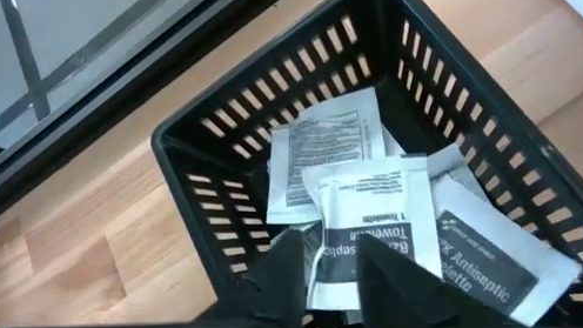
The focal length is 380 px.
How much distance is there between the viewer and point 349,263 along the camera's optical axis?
13.5 cm

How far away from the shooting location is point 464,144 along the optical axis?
5.72 inches

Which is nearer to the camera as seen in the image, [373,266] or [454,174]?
[373,266]

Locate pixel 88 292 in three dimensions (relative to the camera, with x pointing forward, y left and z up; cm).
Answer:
(21.2, 11.4, -7.2)

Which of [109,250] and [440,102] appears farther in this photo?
[109,250]

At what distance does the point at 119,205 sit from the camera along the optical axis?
0.219 meters

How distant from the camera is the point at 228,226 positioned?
15.3cm

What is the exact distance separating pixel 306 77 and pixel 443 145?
0.066 meters

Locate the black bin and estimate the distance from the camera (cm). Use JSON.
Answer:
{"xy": [270, 85], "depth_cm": 15.9}

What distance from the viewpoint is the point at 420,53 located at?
14.1 centimetres

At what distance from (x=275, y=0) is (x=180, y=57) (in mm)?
62

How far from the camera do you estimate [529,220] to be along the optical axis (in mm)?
128

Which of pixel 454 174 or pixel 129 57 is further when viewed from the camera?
pixel 129 57

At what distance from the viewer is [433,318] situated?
60 mm

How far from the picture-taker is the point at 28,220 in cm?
24.0

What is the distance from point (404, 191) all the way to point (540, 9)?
10.8 cm

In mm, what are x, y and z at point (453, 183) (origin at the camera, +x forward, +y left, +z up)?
(137, -59, -7)

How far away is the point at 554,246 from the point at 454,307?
0.081m
